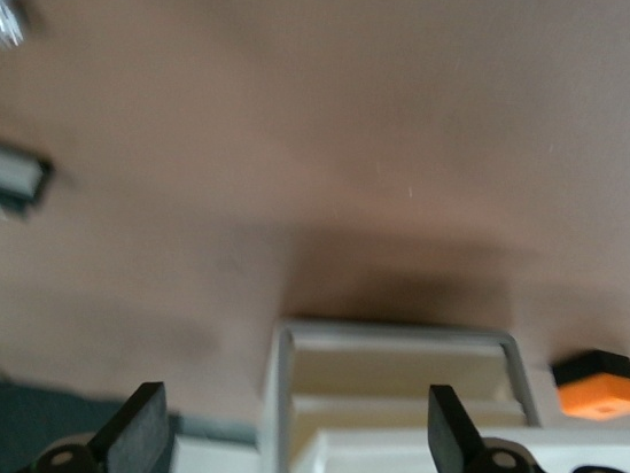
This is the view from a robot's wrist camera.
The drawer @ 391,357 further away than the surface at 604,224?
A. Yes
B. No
A.
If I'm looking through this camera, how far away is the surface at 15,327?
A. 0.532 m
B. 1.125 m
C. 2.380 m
A.
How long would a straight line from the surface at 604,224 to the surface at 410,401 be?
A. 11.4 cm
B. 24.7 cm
B.
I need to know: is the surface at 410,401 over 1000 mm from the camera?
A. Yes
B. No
B.
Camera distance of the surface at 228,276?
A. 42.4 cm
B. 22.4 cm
A.
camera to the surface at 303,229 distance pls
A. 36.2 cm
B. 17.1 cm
A.
